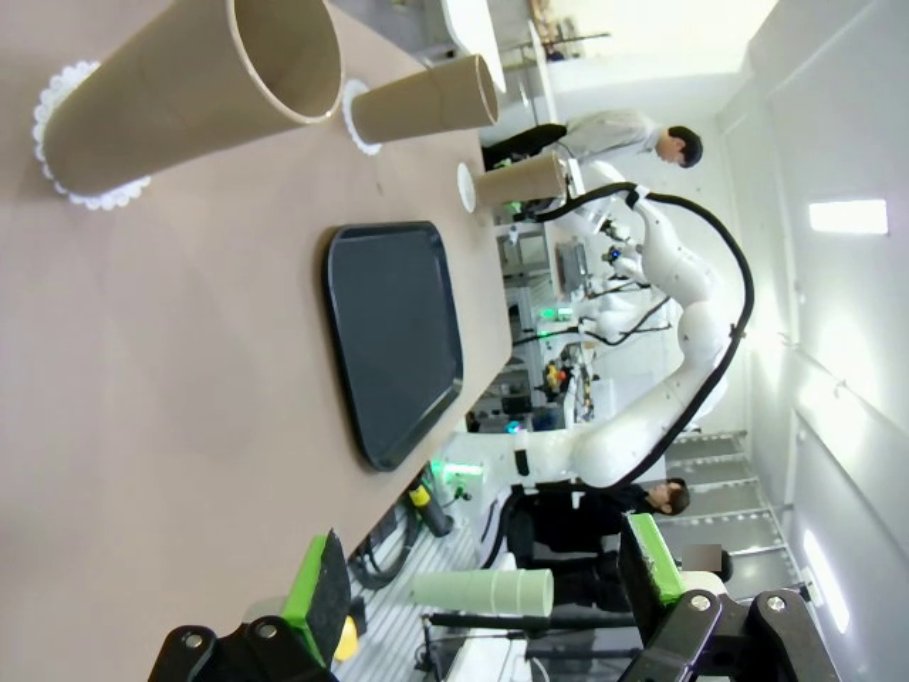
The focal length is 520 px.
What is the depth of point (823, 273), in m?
2.69
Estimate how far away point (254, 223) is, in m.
0.39
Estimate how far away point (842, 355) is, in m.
2.54
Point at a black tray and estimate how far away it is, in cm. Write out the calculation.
Pixel: (392, 318)
Endpoints: (376, 225), (415, 442)
Span in pixels = √((415 - 376)² + (442 - 225)²) = 220 px
Physical span ≈ 26.2 cm
Depth = focal length · physical span / span in pixels = 520 · 26.2 / 220 = 61.9 cm
